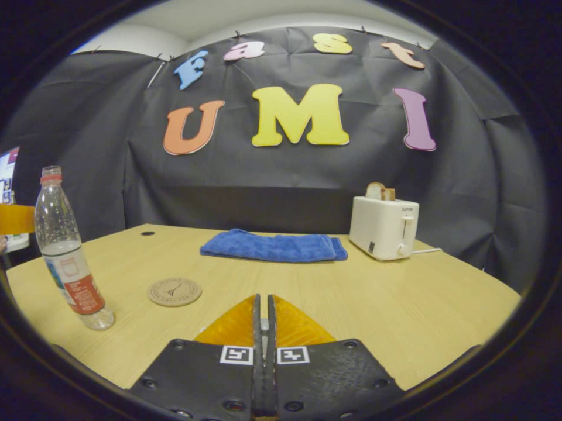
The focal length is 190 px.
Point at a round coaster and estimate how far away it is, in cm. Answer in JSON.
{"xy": [174, 291], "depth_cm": 27.3}
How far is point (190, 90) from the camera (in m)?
0.681
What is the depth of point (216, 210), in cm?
78.7
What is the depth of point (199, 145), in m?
0.732
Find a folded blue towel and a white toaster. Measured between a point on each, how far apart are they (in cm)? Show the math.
Folded blue towel: at (273, 245), depth: about 49.9 cm
White toaster: at (384, 228), depth: about 39.5 cm
Gap across the image: about 26.8 cm
Depth gap = 49.9 - 39.5 = 10.4 cm
Distance = sqrt(gap across the image^2 + depth gap^2) = sqrt(26.8^2 + 10.4^2) = 28.7 cm
